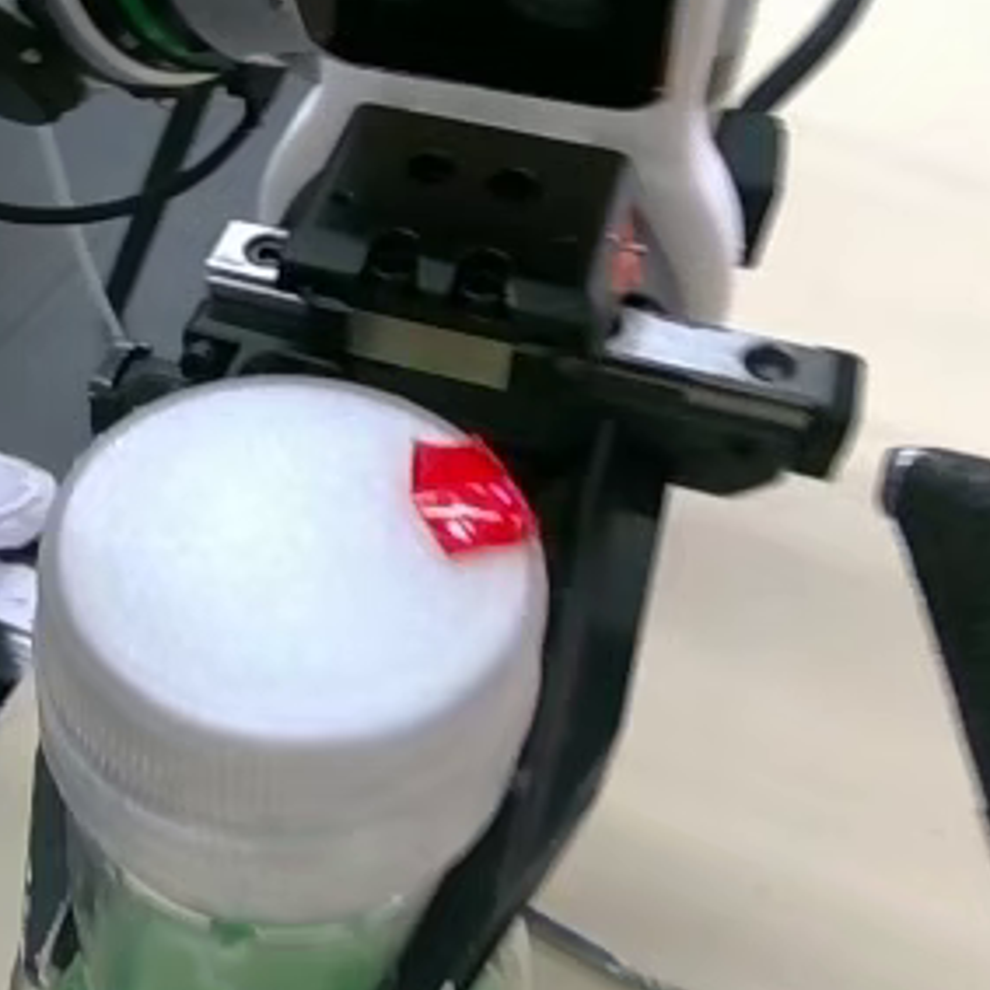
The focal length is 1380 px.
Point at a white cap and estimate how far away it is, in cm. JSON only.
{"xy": [285, 690], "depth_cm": 10.2}
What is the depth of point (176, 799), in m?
0.104
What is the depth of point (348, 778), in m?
0.102
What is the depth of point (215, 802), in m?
0.103
